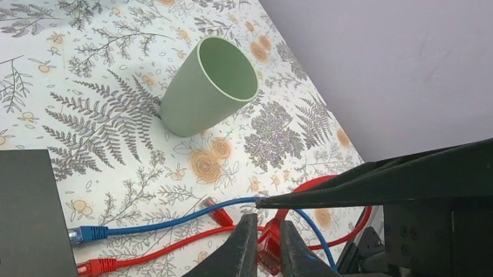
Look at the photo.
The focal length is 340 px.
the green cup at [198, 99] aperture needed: 69 mm.
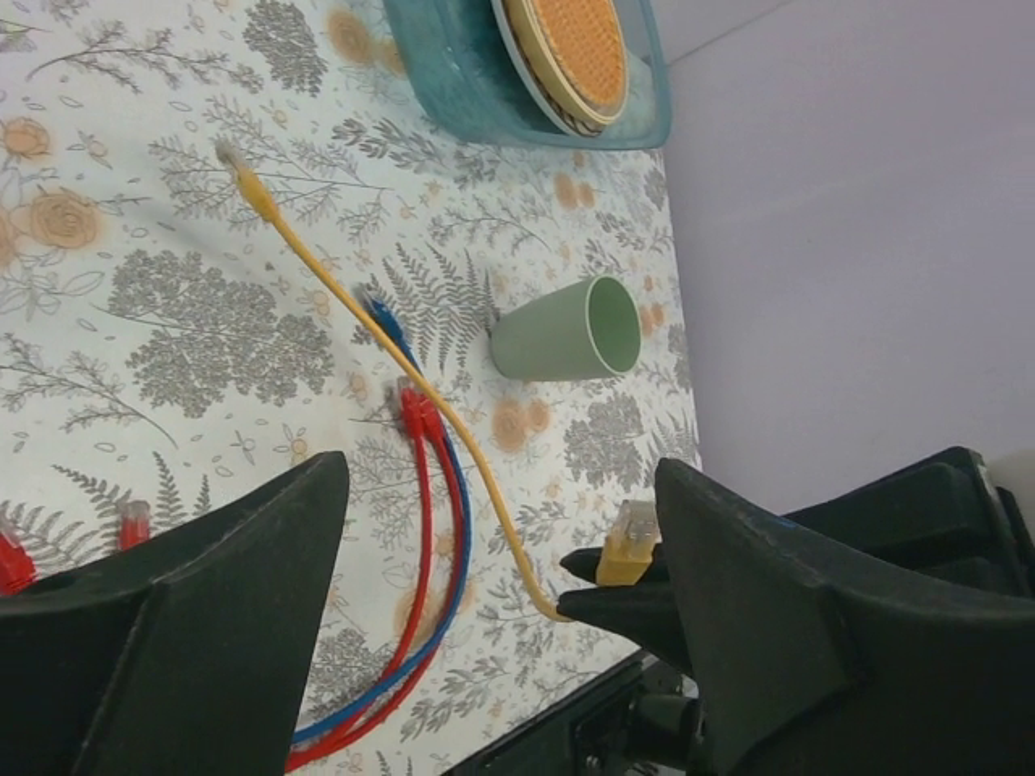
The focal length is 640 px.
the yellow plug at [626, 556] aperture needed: 14 mm.
